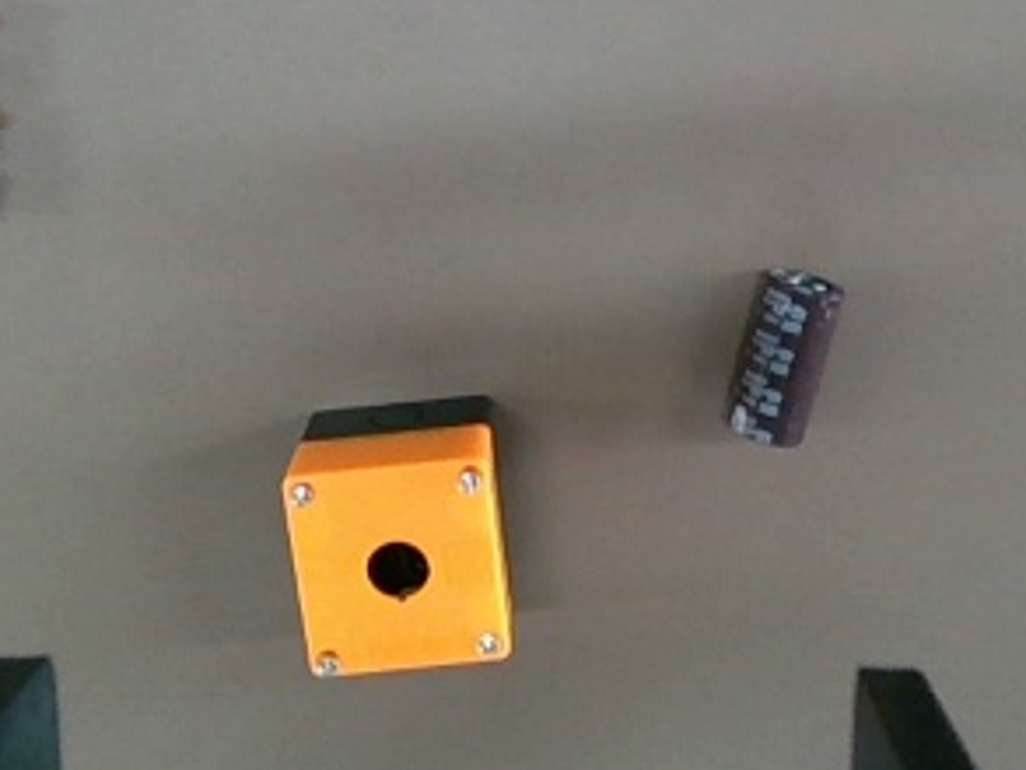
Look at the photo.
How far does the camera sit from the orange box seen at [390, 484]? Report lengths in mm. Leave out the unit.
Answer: 469
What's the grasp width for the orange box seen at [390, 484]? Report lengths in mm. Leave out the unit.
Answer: 72
